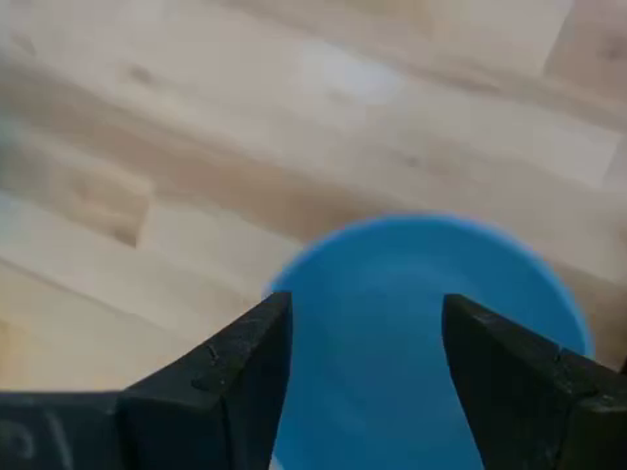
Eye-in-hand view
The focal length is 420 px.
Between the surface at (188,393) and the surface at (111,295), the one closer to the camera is the surface at (188,393).
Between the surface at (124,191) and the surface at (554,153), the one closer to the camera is the surface at (554,153).
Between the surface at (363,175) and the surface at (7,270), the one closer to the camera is the surface at (363,175).
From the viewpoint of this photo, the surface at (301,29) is 9 inches away.
